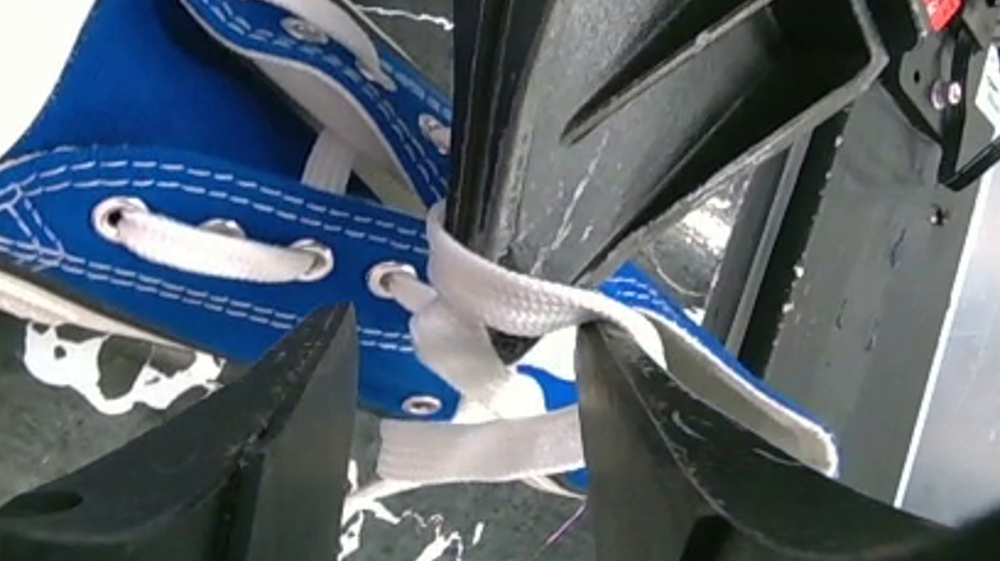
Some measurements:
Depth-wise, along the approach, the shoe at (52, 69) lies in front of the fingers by three centimetres.
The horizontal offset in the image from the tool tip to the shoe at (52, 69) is seven centimetres to the left.
